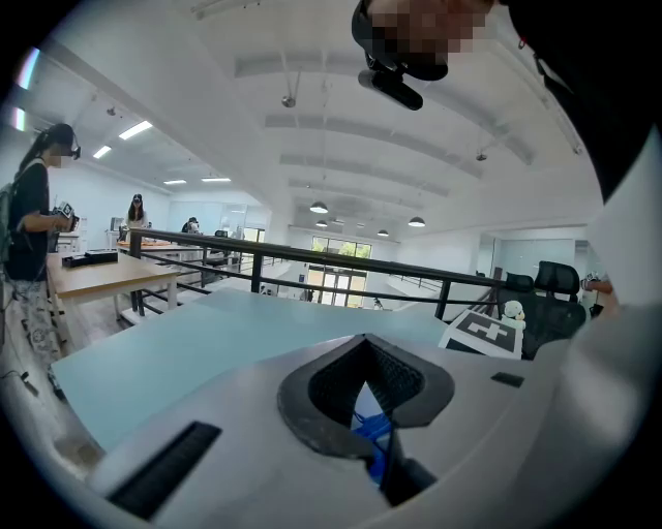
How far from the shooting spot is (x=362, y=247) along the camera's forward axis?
6.743 m

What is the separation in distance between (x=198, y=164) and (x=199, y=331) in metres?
6.263

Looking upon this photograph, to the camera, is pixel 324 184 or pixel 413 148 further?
pixel 324 184

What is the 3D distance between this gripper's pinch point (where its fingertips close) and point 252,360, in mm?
332

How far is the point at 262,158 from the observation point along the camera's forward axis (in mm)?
3363

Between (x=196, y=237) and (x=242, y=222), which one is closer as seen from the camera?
(x=196, y=237)

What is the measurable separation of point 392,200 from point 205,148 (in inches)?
218.96

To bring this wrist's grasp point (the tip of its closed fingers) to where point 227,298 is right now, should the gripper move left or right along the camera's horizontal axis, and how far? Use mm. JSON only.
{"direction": "left", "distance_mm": 479}

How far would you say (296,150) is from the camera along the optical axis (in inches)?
145.40

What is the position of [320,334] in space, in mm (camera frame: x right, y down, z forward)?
(-28, 255, 495)

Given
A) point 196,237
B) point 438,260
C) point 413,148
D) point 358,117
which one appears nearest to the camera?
point 196,237

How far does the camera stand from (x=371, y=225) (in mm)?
6371

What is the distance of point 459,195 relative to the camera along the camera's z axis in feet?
12.335

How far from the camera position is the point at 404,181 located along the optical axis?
414.3 cm

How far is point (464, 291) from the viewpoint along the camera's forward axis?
231.8cm

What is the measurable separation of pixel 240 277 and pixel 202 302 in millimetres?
504

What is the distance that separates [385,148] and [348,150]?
93.6cm

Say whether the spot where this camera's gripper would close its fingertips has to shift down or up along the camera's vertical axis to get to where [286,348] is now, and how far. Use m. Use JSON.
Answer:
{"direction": "down", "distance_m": 0.195}

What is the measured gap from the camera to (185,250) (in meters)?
1.755

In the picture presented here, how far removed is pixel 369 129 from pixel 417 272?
3337 mm

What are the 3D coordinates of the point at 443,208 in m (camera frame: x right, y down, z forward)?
(3.937, -1.761, 4.469)

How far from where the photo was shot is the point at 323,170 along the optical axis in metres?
4.470

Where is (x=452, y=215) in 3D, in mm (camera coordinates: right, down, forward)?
(3949, -1402, 4067)

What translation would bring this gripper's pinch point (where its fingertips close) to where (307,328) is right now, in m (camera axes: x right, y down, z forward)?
(-0.082, 0.194, 0.416)

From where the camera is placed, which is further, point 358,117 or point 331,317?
point 358,117

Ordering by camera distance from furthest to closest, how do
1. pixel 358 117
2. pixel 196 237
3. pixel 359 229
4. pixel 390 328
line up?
1. pixel 359 229
2. pixel 358 117
3. pixel 196 237
4. pixel 390 328

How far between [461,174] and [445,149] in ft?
3.408
